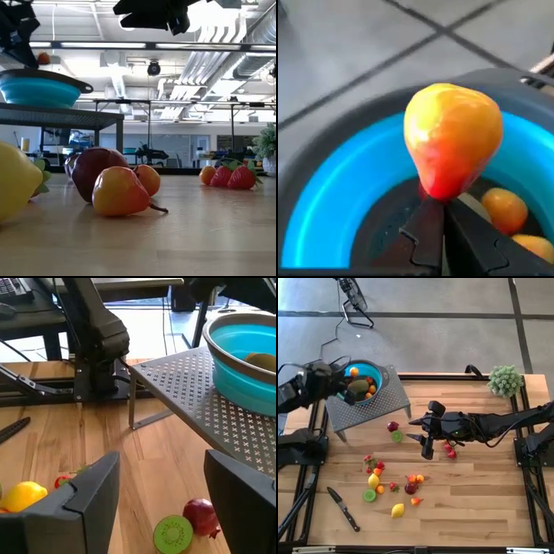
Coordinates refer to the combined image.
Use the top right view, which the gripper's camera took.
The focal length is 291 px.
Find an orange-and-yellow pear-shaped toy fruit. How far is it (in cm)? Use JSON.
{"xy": [453, 135], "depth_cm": 8.5}
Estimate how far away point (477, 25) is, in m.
2.126
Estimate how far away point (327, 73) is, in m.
1.987
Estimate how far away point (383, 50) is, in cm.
207.2
